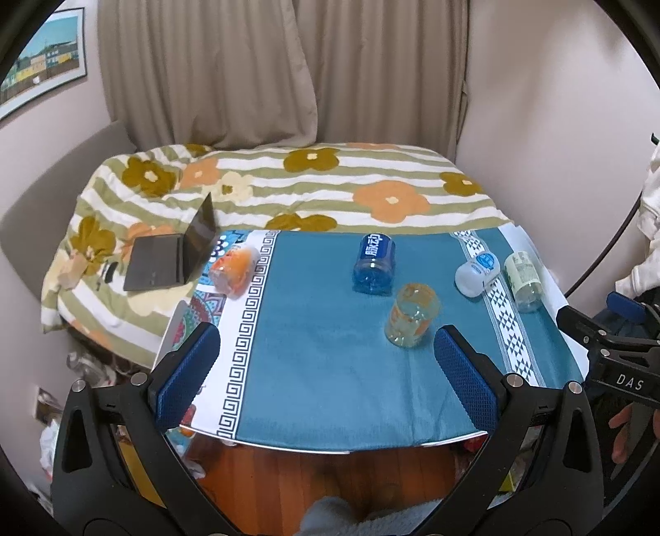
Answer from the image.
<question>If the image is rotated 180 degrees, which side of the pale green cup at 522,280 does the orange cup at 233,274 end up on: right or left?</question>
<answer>Right</answer>
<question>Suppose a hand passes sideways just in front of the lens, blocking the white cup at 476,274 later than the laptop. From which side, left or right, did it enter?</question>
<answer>Left</answer>
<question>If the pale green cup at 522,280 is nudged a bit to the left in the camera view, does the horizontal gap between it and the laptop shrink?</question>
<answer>Yes</answer>
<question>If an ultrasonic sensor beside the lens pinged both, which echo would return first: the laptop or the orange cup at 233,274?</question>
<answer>The orange cup</answer>
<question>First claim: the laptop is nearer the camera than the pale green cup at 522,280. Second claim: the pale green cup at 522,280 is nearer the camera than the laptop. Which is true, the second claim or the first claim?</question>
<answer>The second claim</answer>
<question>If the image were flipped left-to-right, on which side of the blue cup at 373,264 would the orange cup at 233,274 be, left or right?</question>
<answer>Right</answer>
